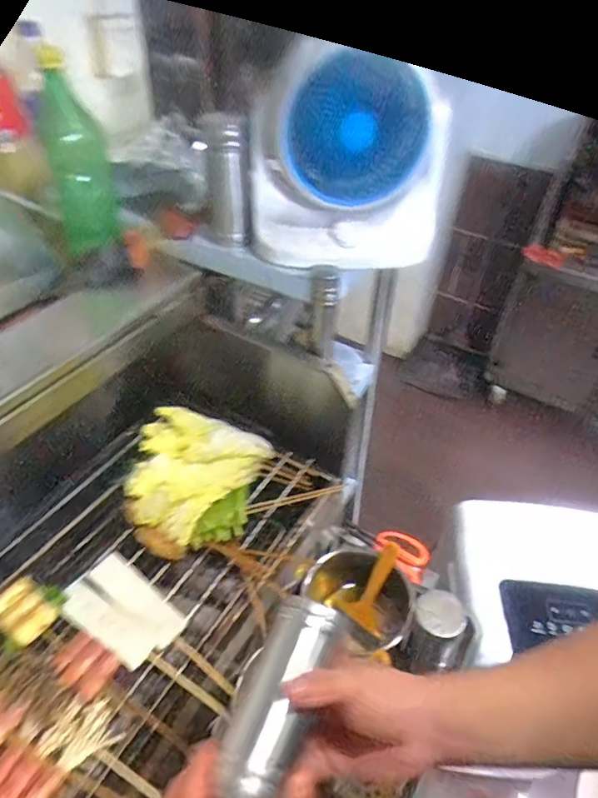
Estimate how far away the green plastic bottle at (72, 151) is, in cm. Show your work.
Endpoints: (47, 43), (100, 249)
True span: about 27.6 cm
Span in the image = sqrt((100 - 47)^2 + (249 - 43)^2) = 213 px
Focal length: about 520 px
Depth = focal length * true span / span in the image = 520 * 27.6 / 213 = 67.4 cm
